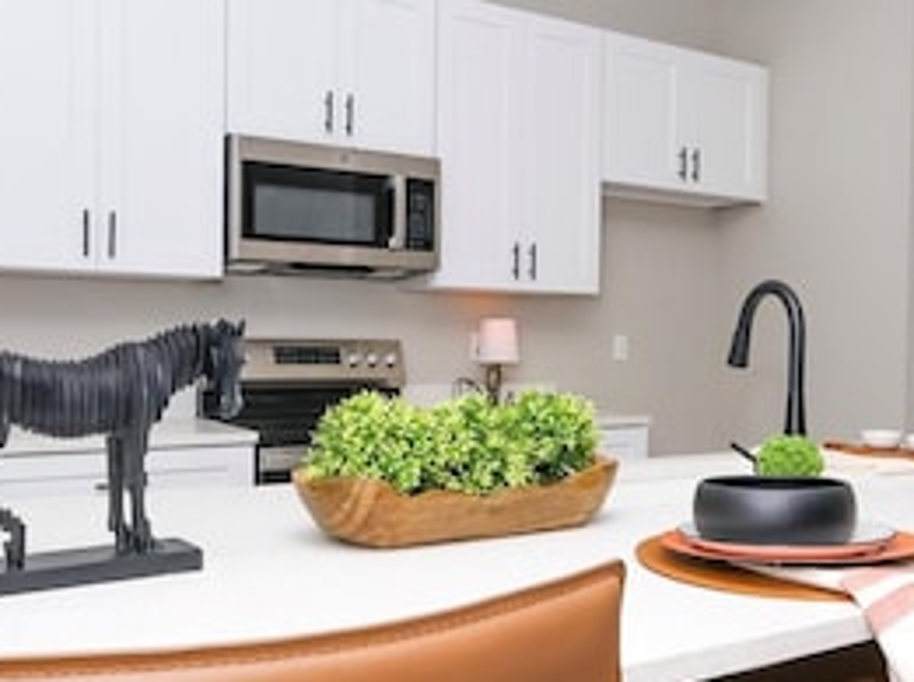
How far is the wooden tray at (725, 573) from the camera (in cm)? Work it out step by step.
Edge pixels: (635, 551), (846, 600)
Actual span ≈ 23.8 cm
Span in the image = √((846 - 635)² + (600 - 551)²) = 217 px
Focal length ≈ 1100 px
Distance from the camera = focal length × actual span / span in the image = 1100 × 23.8 / 217 = 120.6 cm
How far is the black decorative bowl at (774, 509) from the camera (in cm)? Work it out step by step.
Edge pixels: (691, 507), (857, 513)
Actual span ≈ 18.8 cm
Span in the image = √((857 - 691)² + (513 - 507)²) = 166 px
Distance from the camera = focal length × actual span / span in the image = 1100 × 18.8 / 166 = 124.6 cm
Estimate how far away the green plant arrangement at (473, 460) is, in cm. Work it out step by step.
Edge pixels: (295, 468), (618, 468)
Actual span ≈ 37.8 cm
Span in the image = 618 - 295 = 323 px
Distance from the camera = focal length × actual span / span in the image = 1100 × 37.8 / 323 = 128.7 cm
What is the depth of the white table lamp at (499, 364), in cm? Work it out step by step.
Edge pixels: (496, 316), (496, 402)
Actual span ≈ 31.8 cm
Span in the image = 402 - 316 = 86 px
Distance from the camera = focal length × actual span / span in the image = 1100 × 31.8 / 86 = 406.7 cm
